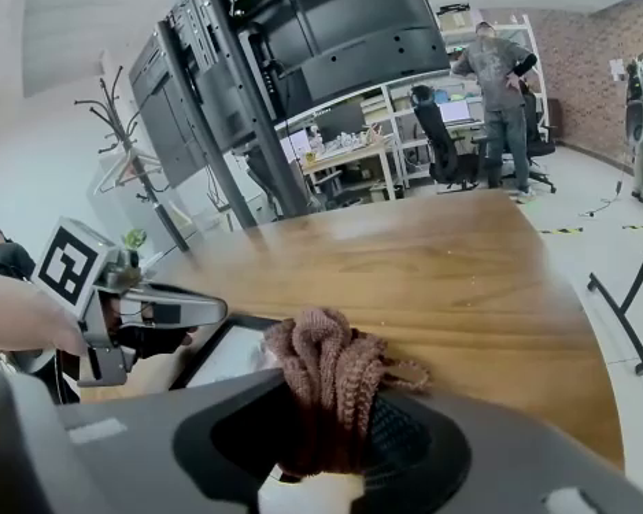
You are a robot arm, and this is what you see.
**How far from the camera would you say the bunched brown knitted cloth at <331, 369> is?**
8.3 cm.

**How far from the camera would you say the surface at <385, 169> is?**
187.6 cm.

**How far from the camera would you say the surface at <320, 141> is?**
273.5 cm.

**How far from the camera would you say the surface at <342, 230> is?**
35.9 cm.

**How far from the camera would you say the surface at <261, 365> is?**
16.0 cm.

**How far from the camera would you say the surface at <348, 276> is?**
24.0 cm.

